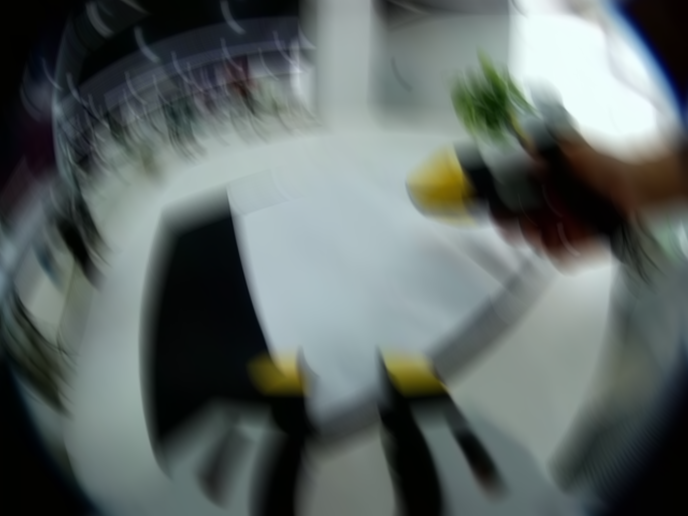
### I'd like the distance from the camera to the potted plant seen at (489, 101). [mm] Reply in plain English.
Maybe 565 mm.

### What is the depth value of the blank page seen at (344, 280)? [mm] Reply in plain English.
About 176 mm.

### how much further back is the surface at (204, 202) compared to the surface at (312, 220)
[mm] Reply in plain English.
Approximately 58 mm.

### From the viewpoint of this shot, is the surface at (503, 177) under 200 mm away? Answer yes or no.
yes

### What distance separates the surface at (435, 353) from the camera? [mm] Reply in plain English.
Depth: 127 mm.

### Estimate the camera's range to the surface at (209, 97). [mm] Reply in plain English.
It's roughly 3083 mm from the lens.

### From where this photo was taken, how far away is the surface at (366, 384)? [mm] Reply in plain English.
Roughly 115 mm.

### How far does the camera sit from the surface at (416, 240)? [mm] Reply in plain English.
Approximately 209 mm.

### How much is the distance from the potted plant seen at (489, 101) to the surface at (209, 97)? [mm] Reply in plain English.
Roughly 4968 mm in a straight line.

